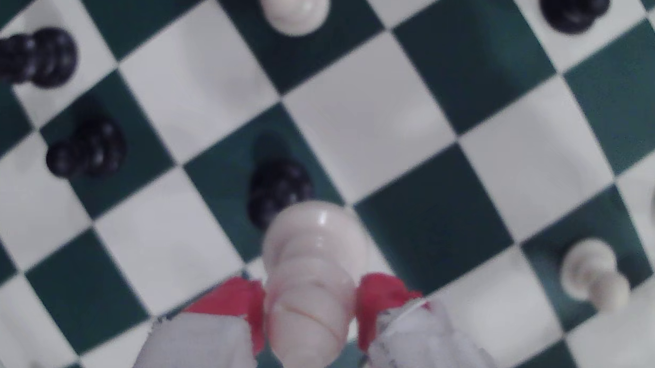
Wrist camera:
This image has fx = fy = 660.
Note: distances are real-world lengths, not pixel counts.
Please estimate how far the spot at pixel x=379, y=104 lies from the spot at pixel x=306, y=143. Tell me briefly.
approx 2.4 centimetres
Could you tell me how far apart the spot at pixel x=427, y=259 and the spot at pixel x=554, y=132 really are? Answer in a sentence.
The distance is about 5.5 centimetres.
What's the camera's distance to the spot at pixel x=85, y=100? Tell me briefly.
Somewhere near 19.6 centimetres.
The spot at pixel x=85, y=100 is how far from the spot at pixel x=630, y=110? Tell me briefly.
17.2 centimetres or so.
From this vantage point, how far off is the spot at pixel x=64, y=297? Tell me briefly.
About 20.9 centimetres.
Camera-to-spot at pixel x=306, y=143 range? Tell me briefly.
Close to 19.3 centimetres.
